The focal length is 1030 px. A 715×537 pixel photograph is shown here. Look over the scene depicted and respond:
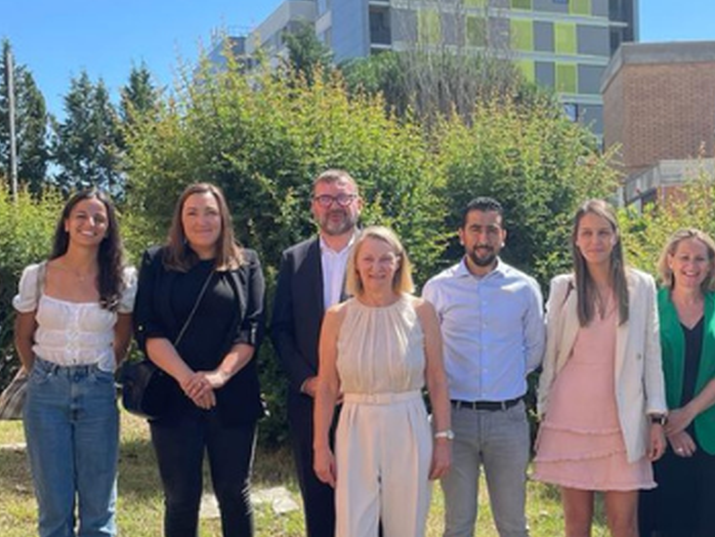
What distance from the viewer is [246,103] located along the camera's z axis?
9.12 m

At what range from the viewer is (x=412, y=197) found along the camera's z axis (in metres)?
9.33

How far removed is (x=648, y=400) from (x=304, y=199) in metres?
4.80

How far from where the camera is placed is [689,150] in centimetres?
3019

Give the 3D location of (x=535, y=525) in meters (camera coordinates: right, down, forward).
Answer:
(1.29, 1.87, 7.37)

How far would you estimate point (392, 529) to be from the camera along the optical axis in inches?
179

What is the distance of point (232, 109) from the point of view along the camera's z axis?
29.8 ft

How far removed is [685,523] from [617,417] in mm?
706

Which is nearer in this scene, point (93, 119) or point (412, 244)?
point (412, 244)

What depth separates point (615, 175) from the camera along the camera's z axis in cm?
1101

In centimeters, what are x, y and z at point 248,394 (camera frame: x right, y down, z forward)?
(-52, 62, 512)

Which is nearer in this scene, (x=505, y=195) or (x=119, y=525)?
(x=119, y=525)

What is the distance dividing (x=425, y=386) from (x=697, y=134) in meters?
27.8

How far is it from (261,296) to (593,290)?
1684 millimetres

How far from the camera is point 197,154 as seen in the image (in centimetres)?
915

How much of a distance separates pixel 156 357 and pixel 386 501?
1295 mm

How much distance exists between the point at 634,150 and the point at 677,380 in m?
27.5

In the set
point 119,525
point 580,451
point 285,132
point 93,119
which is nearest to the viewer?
point 580,451

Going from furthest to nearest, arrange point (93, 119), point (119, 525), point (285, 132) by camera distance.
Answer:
1. point (93, 119)
2. point (285, 132)
3. point (119, 525)

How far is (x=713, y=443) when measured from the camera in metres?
4.72

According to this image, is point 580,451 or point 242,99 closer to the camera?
point 580,451

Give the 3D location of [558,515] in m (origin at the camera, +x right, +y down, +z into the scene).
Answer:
(1.50, 1.86, 7.63)

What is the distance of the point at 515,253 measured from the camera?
406 inches
